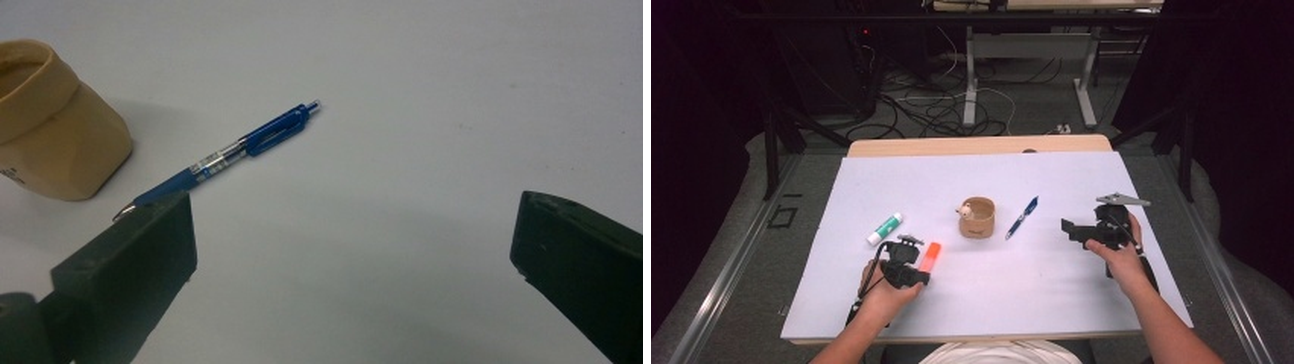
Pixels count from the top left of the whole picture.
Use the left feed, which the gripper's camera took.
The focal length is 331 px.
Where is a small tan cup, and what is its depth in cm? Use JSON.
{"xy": [53, 128], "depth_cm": 18.1}
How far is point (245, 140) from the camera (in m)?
0.211
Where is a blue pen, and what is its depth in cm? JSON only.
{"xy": [229, 157], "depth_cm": 21.0}
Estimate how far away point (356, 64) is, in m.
0.255
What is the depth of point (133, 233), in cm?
6.6
